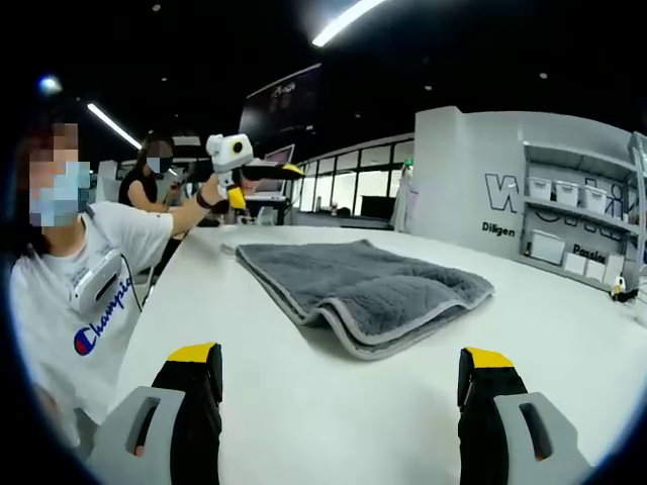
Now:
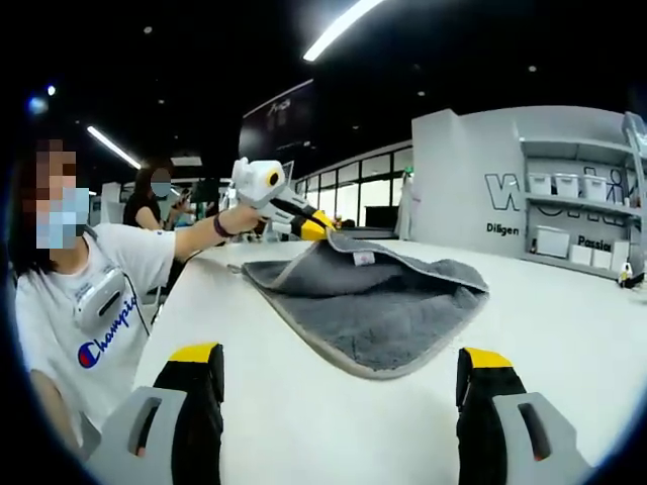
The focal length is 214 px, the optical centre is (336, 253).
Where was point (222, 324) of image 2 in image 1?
[215, 309]
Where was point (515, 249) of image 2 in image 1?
[509, 250]
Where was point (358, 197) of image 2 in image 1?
[355, 186]
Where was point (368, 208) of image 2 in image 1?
[364, 197]
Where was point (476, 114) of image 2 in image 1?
[481, 114]
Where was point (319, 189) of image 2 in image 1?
[317, 175]
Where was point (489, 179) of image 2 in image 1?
[489, 178]
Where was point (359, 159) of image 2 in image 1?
[359, 147]
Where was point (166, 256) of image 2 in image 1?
[162, 236]
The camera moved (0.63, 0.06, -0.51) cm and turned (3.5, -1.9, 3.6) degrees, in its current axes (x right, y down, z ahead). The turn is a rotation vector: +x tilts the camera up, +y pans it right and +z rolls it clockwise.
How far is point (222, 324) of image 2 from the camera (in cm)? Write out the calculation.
In image 1: (215, 309)
Lens distortion: too large to triangulate
Depth ≈ 20.0 cm
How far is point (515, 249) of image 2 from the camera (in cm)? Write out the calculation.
In image 1: (509, 250)
Lens distortion: too large to triangulate
Depth ≈ 188.5 cm
